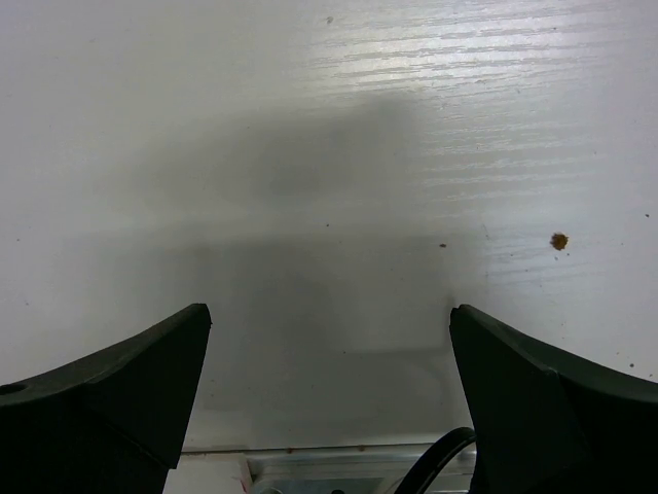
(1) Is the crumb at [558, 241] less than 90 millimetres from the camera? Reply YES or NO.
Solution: NO
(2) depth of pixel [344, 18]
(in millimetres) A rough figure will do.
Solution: 125 millimetres
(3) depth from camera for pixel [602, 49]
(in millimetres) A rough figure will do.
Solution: 122 millimetres
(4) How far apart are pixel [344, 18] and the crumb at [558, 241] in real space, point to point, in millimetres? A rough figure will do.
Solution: 104 millimetres
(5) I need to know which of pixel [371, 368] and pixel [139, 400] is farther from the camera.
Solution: pixel [371, 368]
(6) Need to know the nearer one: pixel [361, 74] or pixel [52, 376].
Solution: pixel [52, 376]
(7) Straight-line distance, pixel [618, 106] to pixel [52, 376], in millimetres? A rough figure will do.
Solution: 170 millimetres
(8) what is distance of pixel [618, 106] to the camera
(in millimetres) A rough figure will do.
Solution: 126 millimetres
